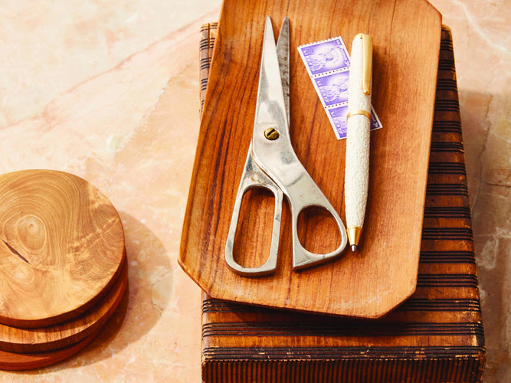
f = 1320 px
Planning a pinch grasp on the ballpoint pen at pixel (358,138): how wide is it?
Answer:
0.014 metres
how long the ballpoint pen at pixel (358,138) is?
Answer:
It's about 0.135 metres long.
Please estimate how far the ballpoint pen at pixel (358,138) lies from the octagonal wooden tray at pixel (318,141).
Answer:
Approximately 0.030 metres.
